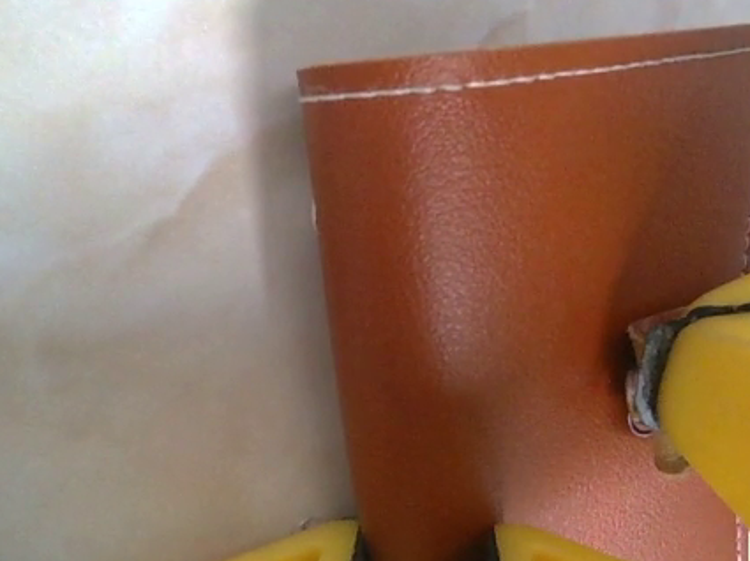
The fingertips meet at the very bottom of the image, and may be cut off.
[request] How big a vertical shift, in the gripper's frame, aims the gripper at the card holder at 523,316 in centimeters? Tell me briefly.
[reply] 3.4 cm up relative to the gripper axis.
[request] Tell me whether the card holder at 523,316 is left or right of the end effector. Tell me briefly.
[reply] Confirmed: right.
[request] Estimate the camera's range to the card holder at 523,316. In centimeters, please. Answer in a sentence.
[reply] It's about 8.3 cm away.
